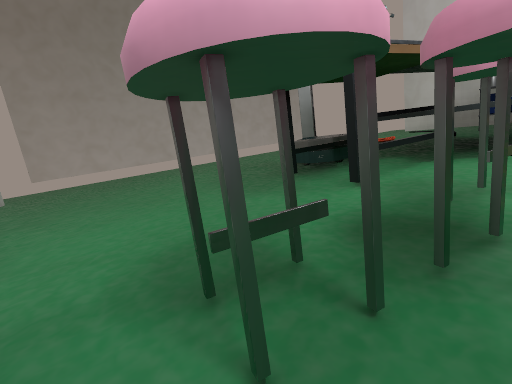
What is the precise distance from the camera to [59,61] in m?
5.862

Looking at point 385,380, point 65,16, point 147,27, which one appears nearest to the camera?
point 147,27

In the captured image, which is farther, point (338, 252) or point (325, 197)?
point (325, 197)

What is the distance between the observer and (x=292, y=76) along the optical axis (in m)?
0.512

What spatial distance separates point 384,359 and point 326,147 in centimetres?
205.8

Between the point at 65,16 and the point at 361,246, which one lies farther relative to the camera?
the point at 65,16

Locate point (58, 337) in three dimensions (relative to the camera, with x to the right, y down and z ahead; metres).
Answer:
(-0.444, 0.327, 0.602)

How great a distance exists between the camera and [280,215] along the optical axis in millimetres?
548

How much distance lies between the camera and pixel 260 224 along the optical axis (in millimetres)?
529

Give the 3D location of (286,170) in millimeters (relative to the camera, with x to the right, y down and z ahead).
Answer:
(78, -55, 688)

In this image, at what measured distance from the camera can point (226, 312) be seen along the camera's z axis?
60.7 centimetres

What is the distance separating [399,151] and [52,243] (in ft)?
9.858

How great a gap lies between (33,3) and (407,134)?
26.040 feet

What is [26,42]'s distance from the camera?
5577 millimetres

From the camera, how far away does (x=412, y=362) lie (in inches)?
16.66

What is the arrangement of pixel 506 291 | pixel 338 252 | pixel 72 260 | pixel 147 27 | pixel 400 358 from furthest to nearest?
1. pixel 72 260
2. pixel 338 252
3. pixel 506 291
4. pixel 400 358
5. pixel 147 27

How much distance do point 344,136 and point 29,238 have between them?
2479mm

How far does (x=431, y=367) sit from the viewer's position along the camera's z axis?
16.17 inches

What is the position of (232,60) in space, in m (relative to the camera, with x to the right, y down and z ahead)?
(-0.031, -0.172, 0.350)

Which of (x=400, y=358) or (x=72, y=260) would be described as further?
(x=72, y=260)

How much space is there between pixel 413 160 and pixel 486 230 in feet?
5.004

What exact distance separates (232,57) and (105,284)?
2.584ft

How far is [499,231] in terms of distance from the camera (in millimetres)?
733
